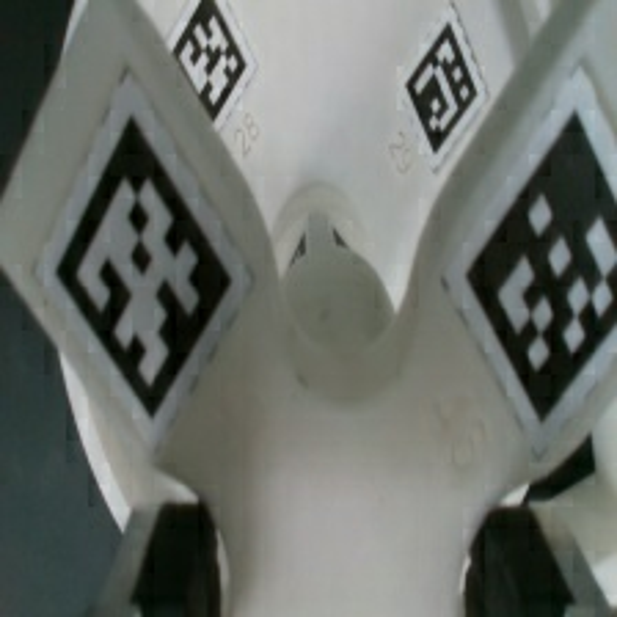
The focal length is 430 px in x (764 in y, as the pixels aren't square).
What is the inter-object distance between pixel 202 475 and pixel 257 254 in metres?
0.02

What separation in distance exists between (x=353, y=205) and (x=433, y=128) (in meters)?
0.04

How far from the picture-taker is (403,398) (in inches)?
2.70

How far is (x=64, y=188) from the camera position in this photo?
6.0 centimetres

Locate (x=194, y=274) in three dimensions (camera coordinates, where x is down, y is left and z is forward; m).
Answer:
(-0.002, 0.018, 0.064)

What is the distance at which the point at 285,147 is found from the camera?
6.68 inches

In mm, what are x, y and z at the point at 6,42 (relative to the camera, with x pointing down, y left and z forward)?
(-55, 115, 163)

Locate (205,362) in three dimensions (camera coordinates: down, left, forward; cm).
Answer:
(0.5, 1.7, 6.7)

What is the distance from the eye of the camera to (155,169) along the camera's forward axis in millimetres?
61

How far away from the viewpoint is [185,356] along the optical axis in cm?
6.7

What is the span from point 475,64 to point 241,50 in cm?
8.8

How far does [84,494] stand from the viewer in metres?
0.20

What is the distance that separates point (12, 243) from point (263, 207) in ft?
0.38

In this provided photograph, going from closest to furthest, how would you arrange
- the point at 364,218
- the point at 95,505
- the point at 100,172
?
the point at 100,172, the point at 364,218, the point at 95,505

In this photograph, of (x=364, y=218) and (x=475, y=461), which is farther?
(x=364, y=218)

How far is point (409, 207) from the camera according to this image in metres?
0.17

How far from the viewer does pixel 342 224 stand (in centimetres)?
15.4

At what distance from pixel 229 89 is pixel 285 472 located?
0.376 feet

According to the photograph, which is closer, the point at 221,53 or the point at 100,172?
the point at 100,172

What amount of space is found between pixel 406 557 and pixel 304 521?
0.058 ft

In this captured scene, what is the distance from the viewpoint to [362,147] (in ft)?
0.55

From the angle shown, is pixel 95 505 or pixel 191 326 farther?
pixel 95 505

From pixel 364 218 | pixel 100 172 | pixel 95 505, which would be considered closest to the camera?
pixel 100 172
